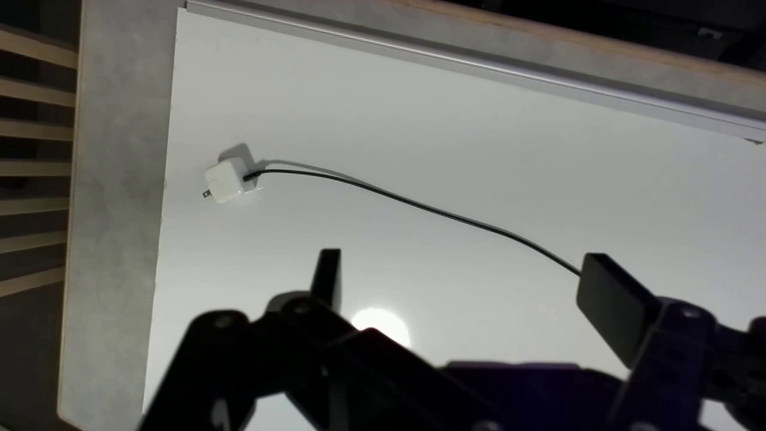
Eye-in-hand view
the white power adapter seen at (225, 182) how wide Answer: To grasp the white power adapter seen at (225, 182), the gripper must open about 5.2 cm.
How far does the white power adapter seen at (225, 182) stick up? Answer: As it sits, the white power adapter seen at (225, 182) is 3.3 cm tall.
